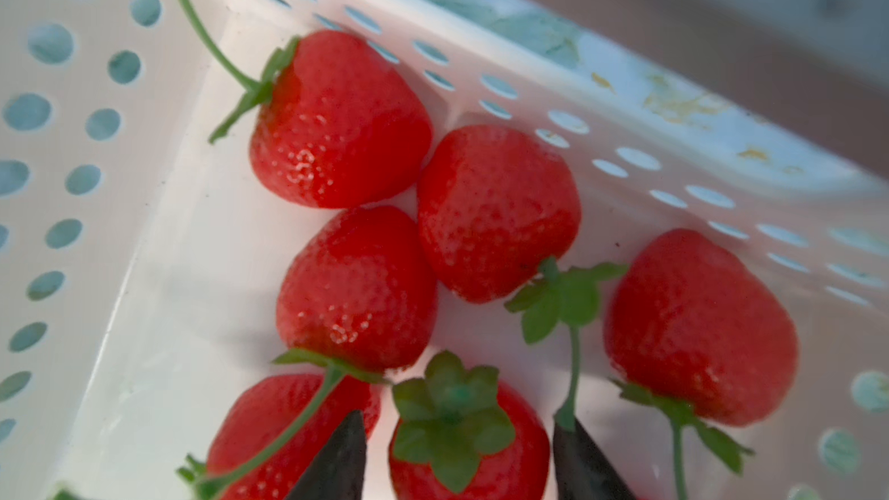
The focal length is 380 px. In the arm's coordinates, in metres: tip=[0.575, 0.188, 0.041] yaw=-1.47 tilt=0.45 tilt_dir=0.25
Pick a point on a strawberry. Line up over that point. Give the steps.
Strawberry: at (472, 494)
Spot straight below the gripper: (450, 431)
Offset right in the picture ≈ 0.005 m
Offset up in the picture ≈ -0.006 m
Picture right, in the arm's axes = (cos(yaw), sin(yaw)) = (cos(-1.47), sin(-1.47)) = (0.101, -0.995)
Picture up, in the arm's axes = (-sin(yaw), cos(yaw)) = (0.995, 0.101)
Move = offset right × picture right + offset up × picture up = 0.005 × (0.101, -0.995) + (-0.006) × (0.995, 0.101) = (-0.005, -0.006) m
Target = tip + move = (0.575, 0.188) + (-0.005, -0.006) = (0.570, 0.182) m
Distance to move = √((-0.005)² + (-0.006)²) = 0.008 m
Lined up before moving (within 0.02 m)? 0.008 < 0.02, so yes
